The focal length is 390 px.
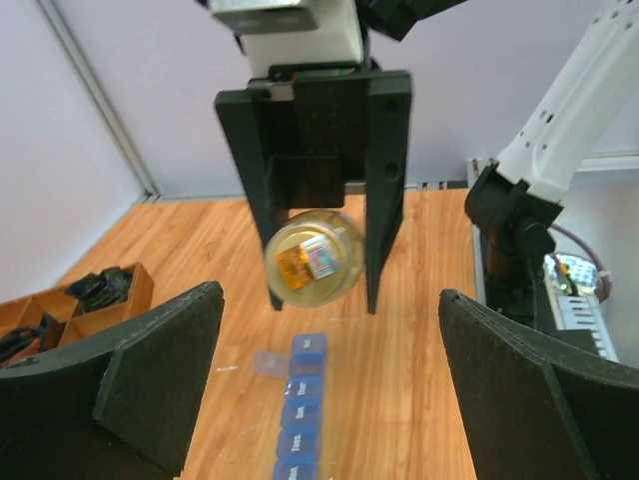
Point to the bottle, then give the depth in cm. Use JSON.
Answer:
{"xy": [315, 258], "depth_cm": 17.6}

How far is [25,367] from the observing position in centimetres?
6.7

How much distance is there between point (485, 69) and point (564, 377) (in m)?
0.673

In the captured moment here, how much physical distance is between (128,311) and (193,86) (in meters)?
0.463

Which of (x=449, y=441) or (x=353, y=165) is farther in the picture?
(x=449, y=441)

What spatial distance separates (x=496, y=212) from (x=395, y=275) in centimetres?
17.9

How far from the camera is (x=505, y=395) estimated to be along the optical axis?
0.299 feet

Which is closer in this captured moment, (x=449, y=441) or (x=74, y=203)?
(x=449, y=441)

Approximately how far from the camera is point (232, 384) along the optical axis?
45.8cm

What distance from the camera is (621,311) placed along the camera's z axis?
0.428 m

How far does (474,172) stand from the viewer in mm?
703

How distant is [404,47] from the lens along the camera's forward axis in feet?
2.074

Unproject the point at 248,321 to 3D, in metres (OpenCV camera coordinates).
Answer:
(-0.106, 0.106, 0.531)

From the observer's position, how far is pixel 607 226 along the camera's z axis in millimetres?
532

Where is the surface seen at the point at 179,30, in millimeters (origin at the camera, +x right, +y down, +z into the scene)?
(-264, -383, 694)

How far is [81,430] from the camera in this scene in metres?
0.069

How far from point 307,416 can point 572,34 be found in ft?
2.122

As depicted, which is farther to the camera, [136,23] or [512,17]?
[136,23]
